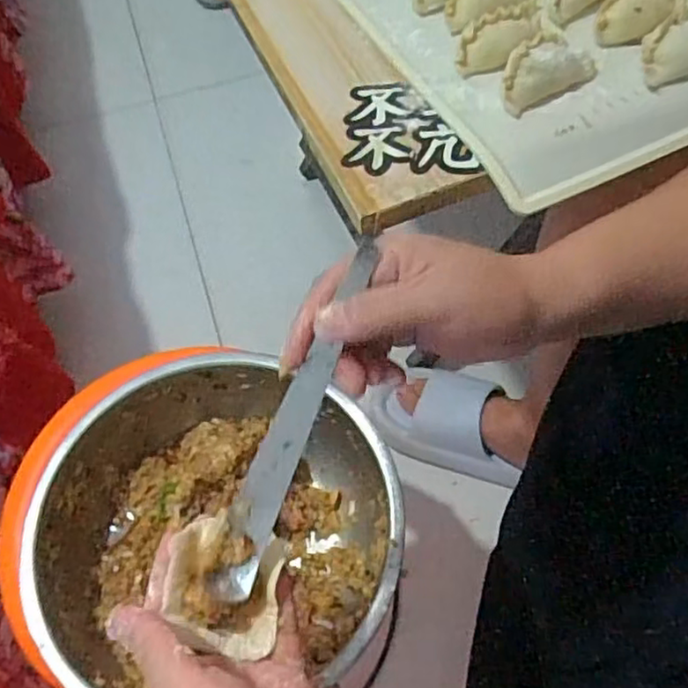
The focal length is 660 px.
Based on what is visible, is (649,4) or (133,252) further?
(133,252)

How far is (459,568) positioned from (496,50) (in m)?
0.563

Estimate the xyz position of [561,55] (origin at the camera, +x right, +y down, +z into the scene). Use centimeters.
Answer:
(11.9, -15.8, 36.2)

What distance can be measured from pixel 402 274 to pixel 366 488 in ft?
0.702

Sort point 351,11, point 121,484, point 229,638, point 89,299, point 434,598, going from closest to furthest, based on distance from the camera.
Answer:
point 229,638
point 351,11
point 121,484
point 434,598
point 89,299

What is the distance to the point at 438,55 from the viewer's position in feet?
1.277

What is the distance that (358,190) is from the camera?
0.345 m

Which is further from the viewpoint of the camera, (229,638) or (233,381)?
(233,381)

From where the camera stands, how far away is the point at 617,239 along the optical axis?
12.65 inches

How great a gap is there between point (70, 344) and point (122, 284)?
134 millimetres

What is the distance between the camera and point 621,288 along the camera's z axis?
1.043 ft

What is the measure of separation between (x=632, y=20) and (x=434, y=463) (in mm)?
553

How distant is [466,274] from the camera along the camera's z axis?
30.1cm

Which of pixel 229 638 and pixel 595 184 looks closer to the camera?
pixel 229 638

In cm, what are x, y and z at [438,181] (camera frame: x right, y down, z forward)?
(4.9, -8.5, 34.3)

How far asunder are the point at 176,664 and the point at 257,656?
0.055 metres

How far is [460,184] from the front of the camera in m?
0.345

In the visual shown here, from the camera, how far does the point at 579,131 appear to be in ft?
1.164

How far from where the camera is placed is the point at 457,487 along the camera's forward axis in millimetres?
805

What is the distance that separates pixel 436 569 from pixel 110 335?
71.0 cm

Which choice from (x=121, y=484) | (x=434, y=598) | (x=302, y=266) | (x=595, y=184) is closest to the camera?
(x=595, y=184)

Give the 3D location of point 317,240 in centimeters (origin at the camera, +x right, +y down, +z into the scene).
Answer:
(-5.0, -19.3, 123.6)

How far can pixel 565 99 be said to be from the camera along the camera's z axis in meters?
0.365
